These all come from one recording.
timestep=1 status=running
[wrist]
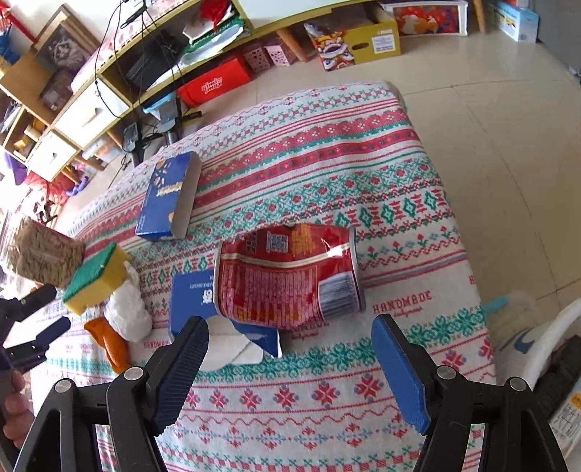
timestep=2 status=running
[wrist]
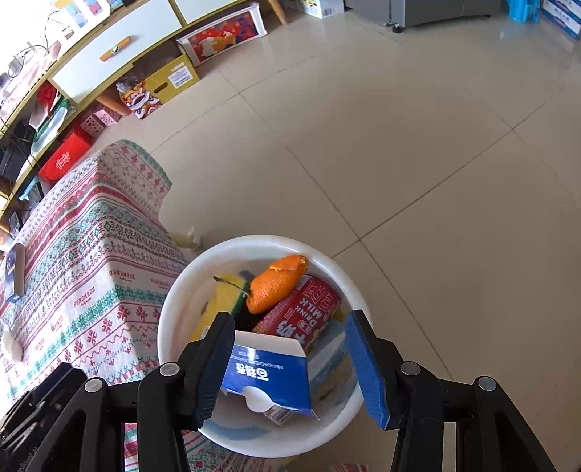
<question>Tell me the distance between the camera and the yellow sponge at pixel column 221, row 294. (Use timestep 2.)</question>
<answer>9.7 in.</answer>
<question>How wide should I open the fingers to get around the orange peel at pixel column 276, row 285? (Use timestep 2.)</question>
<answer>That'd be about 1.1 in.</answer>
